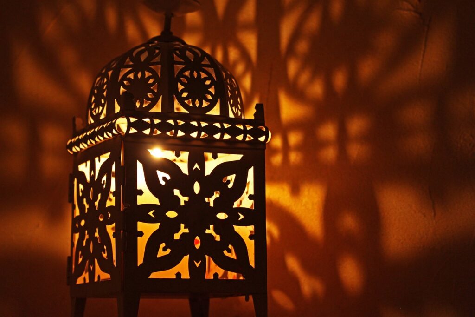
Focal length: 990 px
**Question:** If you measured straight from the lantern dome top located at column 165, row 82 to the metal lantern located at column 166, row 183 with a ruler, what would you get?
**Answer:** 9.3 cm

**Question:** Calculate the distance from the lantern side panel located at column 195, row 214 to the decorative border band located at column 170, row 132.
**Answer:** 7.5 cm

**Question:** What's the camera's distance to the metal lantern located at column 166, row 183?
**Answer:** 85.9 cm

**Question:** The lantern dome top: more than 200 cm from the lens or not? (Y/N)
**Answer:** N

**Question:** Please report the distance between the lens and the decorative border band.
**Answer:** 86.8 cm

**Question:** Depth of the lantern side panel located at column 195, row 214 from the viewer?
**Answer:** 86.3 cm

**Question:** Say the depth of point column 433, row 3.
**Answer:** 89.6 cm

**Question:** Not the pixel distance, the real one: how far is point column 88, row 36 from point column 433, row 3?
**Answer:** 36.6 cm

